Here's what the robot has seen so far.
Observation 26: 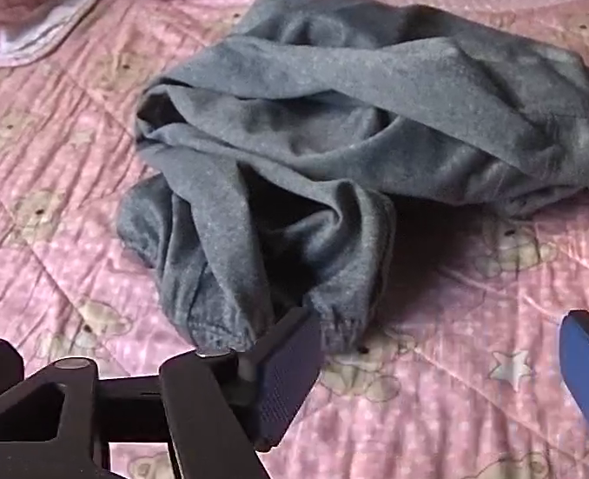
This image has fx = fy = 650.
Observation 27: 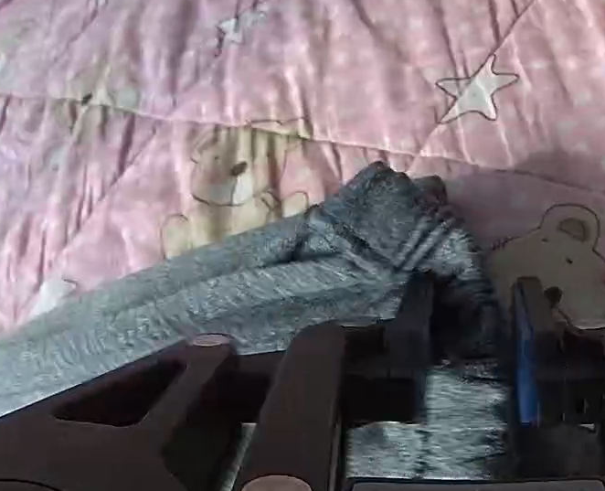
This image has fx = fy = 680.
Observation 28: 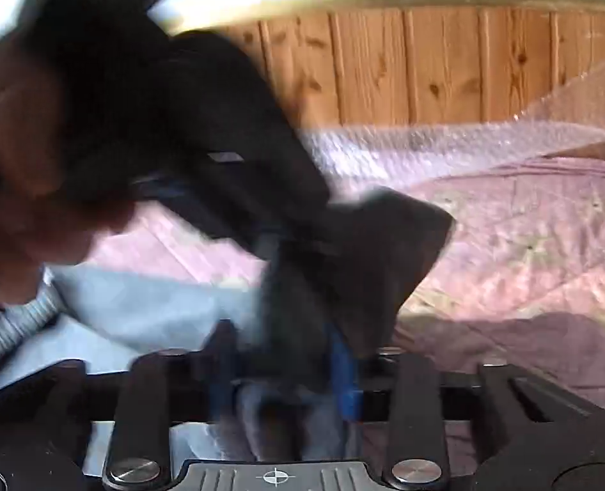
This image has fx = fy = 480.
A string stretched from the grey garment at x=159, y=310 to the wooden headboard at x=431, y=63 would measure 40.2 cm.
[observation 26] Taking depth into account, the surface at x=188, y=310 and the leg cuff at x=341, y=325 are 9.2 cm apart.
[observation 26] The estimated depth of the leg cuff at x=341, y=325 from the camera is 37.3 cm.
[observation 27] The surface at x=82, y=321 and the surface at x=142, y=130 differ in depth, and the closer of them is the surface at x=82, y=321.
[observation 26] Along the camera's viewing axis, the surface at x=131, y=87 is 62.9 cm out.
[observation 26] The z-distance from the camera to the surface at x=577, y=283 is 43.4 cm.
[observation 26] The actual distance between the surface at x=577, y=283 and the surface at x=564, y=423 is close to 11.5 cm.
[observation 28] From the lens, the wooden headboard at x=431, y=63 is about 51.3 cm away.
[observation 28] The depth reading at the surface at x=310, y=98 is 57.4 cm.
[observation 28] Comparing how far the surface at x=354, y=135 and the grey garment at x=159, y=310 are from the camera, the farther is the surface at x=354, y=135.
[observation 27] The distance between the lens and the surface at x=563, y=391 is 8.5 cm.
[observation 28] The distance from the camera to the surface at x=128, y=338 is 39.8 cm.
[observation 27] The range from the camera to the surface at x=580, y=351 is 8.7 cm.
